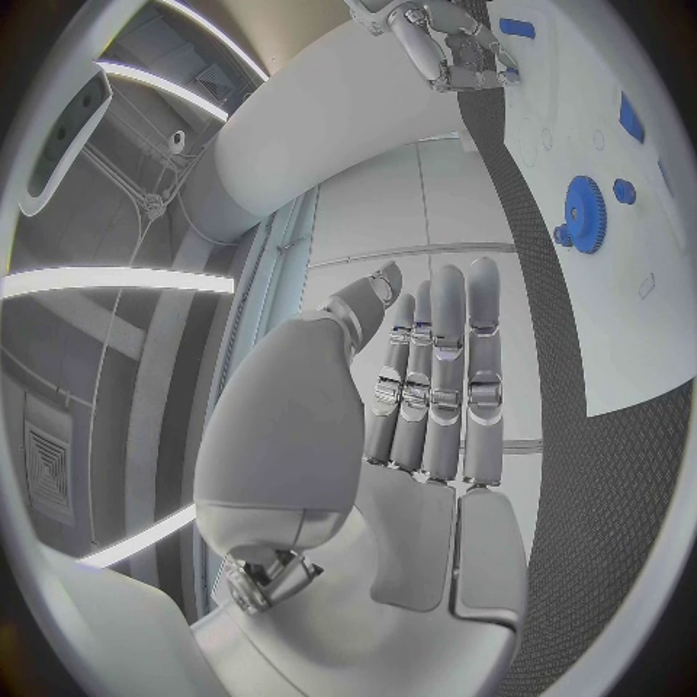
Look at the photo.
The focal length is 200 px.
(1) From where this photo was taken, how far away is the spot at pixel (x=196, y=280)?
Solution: 100.4 cm
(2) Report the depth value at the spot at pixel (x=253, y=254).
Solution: 184.2 cm
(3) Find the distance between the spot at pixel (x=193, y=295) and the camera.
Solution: 133.7 cm
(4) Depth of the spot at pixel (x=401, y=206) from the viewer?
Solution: 117.3 cm
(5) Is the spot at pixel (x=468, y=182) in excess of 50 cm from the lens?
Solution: yes
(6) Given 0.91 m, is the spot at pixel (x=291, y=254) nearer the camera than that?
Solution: no
